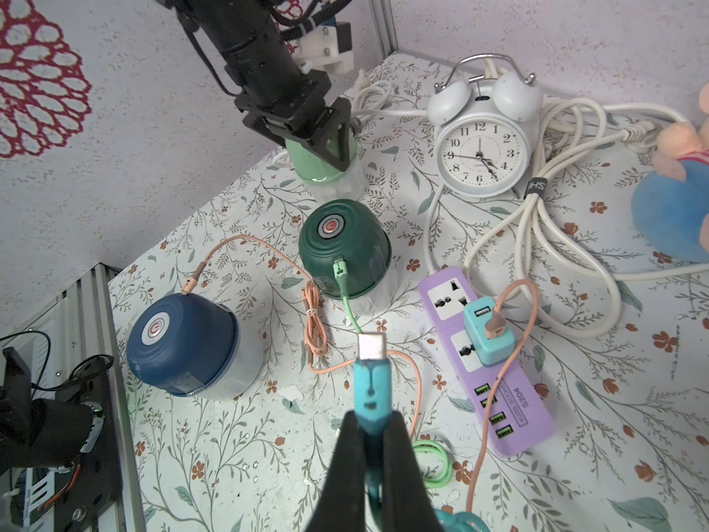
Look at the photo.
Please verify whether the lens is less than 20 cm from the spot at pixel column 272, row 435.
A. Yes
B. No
B.
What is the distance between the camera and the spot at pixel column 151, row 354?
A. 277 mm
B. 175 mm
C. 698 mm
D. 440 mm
A.
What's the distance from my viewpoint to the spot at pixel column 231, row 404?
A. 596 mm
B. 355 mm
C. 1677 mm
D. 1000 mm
B.
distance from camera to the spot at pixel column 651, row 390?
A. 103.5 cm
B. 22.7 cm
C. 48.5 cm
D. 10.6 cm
B.
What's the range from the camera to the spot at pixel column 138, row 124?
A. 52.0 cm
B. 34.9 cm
A.
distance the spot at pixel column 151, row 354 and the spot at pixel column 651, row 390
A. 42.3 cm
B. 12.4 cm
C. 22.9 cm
A.
